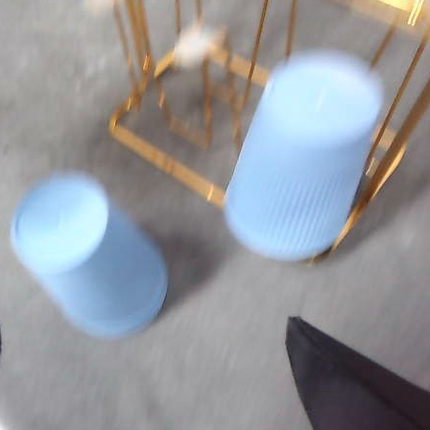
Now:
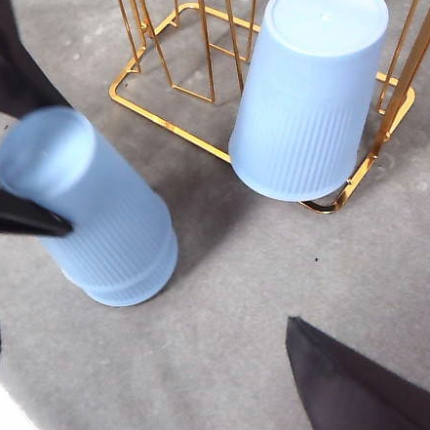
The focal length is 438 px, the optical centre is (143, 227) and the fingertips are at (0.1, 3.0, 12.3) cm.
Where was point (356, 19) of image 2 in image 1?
[350, 105]
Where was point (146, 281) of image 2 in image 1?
[136, 318]
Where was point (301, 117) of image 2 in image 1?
[295, 187]
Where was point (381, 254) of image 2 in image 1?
[364, 305]
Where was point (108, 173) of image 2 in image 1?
[118, 235]
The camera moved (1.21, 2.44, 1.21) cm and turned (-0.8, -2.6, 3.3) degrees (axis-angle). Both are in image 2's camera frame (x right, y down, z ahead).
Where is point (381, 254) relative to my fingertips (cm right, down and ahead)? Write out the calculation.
Match in image 1: (364, 305)
Lens distortion: small
Corrected for the turn = (364, 305) rotated by (0.8, 2.6, -3.3) degrees = (393, 287)
Shift in y = 287 - 254 = 33 px
Pixels from centre = 287 - 227 = 60 px
Depth = (focal length * move down - pixels from centre * move ahead) / shift = (438 * 2.44 - 60 * 1.21) / 33 = (1068.72 - 72.6) / 33 = 996.12 / 33 = 30.2 cm
Right of the camera = (x - centre x) * depth / focal length = (381 - 143) * 30.2 / 438 = 16.4 cm
Down from the camera = (y - centre y) * depth / focal length = (254 - 227) * 30.2 / 438 = 1.9 cm
From the fingertips = (right, down, depth) - fingertips = (16.4, 1.9, 30.2) - (0.1, 3.0, 12.3) = (16.3, -1.1, 17.9) cm
Is that point where the fingertips would close? no
